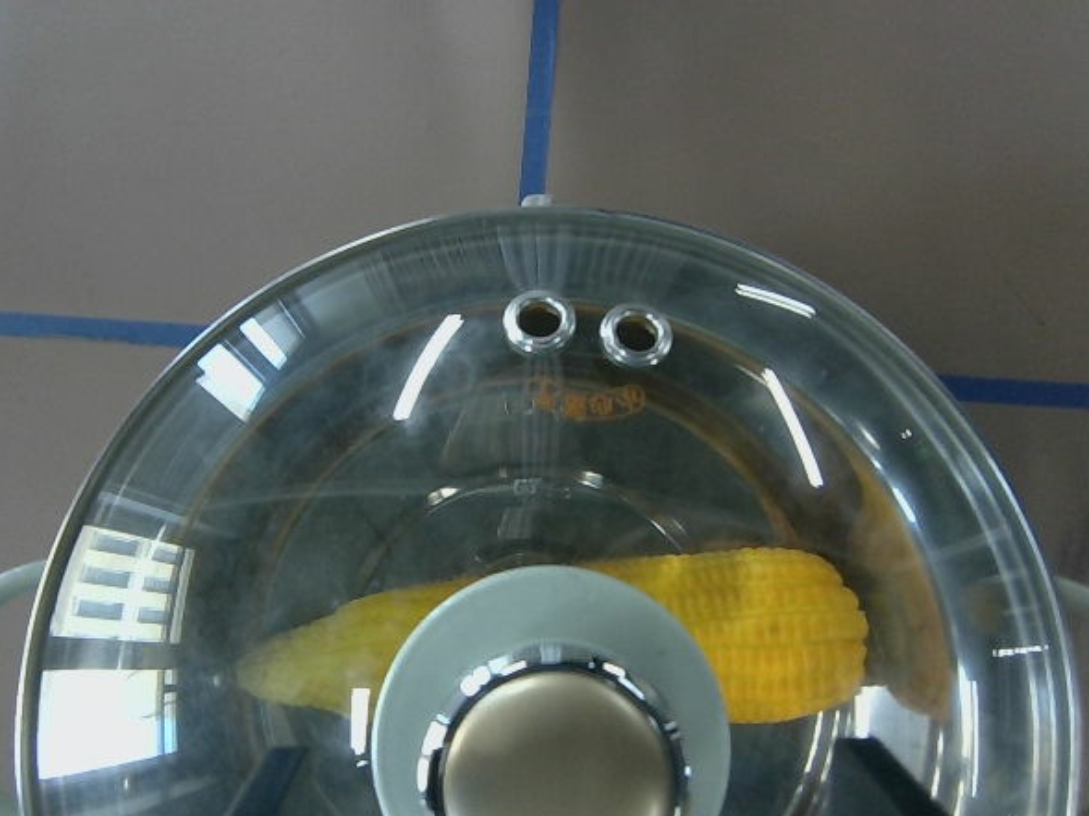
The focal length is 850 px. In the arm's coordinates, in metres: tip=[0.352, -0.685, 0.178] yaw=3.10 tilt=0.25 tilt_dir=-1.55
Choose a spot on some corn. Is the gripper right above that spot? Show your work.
Corn: at (779, 628)
Spot straight below the gripper: (566, 759)
Error right in the picture: about 0.063 m
Error up in the picture: about 0.019 m
Picture right, in the arm's axes = (cos(yaw), sin(yaw)) = (cos(3.10), sin(3.10)) = (-0.999, 0.042)
Picture up, in the arm's axes = (-sin(yaw), cos(yaw)) = (-0.042, -0.999)
Move = error right * picture right + error up * picture up = 0.063 * (-0.999, 0.042) + 0.019 * (-0.042, -0.999) = (-0.064, -0.016) m
New position = tip + move = (0.352, -0.685) + (-0.064, -0.016) = (0.288, -0.701) m
Distance to move = sqrt((-0.064)^2 + (-0.016)^2) = 0.066 m
Lined up (within 0.02 m)? 0.066 >= 0.02, so no
